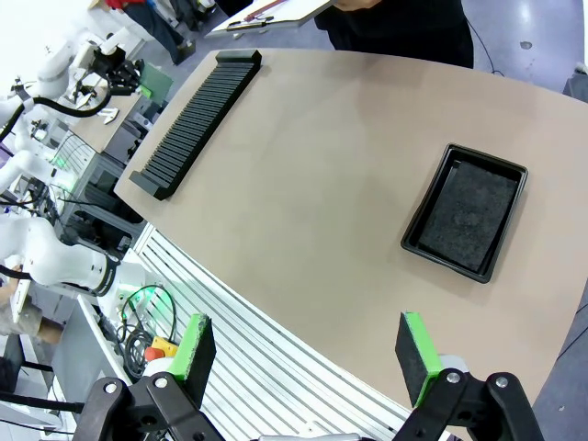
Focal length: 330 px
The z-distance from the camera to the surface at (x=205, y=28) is 3215mm.
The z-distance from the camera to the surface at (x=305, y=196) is 607mm.
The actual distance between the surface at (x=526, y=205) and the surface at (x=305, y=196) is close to 383mm.
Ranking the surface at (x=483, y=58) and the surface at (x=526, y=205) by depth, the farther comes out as the surface at (x=483, y=58).
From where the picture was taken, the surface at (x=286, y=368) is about 652mm away.
